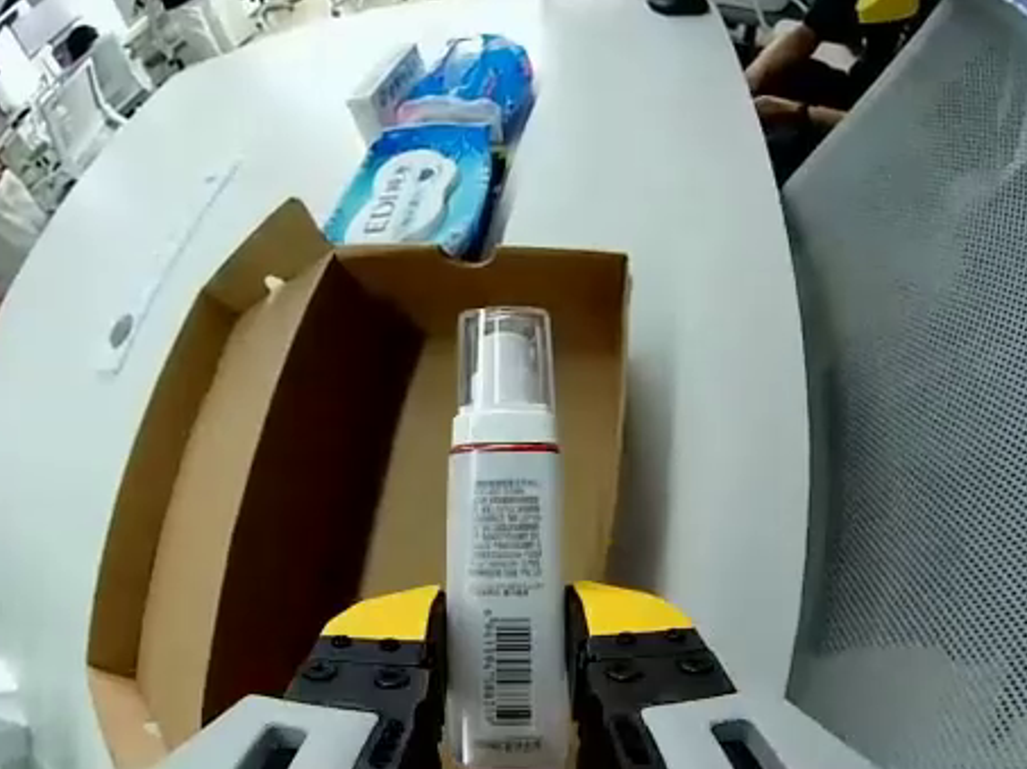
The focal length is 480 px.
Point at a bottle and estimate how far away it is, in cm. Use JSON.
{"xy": [508, 711], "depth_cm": 8.7}
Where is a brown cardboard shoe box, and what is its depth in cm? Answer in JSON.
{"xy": [282, 488], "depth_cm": 20.6}
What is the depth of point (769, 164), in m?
0.351
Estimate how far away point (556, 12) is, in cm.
53.6
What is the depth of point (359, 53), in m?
0.554
